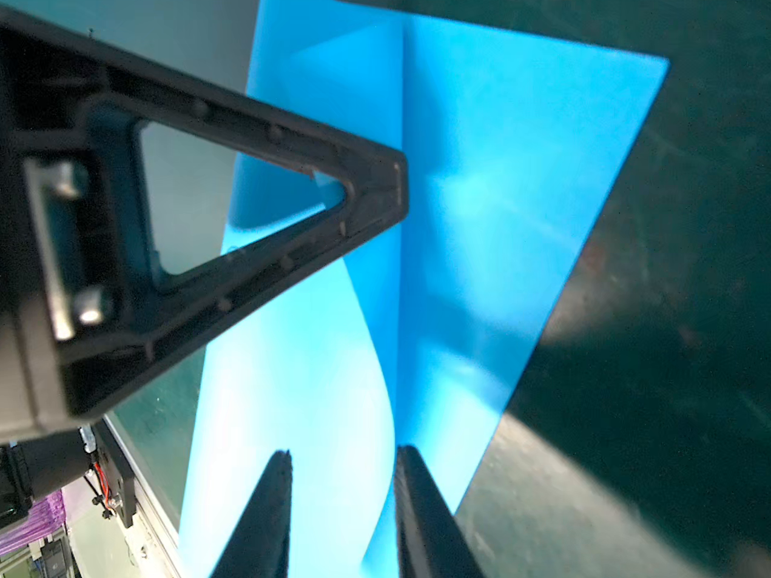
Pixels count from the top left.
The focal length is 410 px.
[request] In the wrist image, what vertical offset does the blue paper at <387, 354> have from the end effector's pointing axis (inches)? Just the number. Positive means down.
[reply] -0.3
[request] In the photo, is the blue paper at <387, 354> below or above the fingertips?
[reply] above
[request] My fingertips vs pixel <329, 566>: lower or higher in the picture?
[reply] higher
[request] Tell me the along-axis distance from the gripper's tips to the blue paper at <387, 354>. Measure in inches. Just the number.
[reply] 1.2
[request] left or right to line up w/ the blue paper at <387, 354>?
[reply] right
